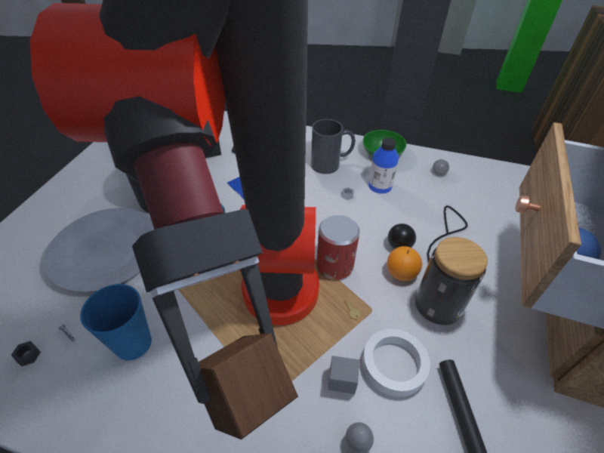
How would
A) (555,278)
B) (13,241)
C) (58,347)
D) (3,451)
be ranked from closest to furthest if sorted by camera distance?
(555,278)
(58,347)
(13,241)
(3,451)

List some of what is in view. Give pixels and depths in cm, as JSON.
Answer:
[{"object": "can", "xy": [337, 247], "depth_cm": 69.7}, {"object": "cube", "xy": [246, 384], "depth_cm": 28.9}, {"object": "nut", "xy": [24, 349], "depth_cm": 65.9}, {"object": "block", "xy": [343, 374], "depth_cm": 60.0}]

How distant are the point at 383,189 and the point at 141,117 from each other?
0.713m

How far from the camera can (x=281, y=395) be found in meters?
0.301

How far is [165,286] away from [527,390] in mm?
604

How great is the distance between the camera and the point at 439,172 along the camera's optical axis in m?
0.971

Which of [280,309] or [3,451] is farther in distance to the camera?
[3,451]

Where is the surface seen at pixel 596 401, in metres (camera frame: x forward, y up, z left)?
(0.608, -0.266, -0.447)

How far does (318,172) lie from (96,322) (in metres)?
0.591

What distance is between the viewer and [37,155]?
2.109m

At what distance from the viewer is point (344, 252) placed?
27.89 inches

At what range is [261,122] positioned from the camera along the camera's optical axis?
1.257 ft

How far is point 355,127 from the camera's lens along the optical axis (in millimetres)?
2320

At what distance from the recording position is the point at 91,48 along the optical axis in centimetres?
28.4

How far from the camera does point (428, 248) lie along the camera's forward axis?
82.3 cm

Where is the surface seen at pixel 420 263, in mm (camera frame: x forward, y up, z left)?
(740, -69, -219)

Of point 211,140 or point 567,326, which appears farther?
point 567,326

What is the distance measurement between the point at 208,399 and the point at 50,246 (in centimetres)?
67.4
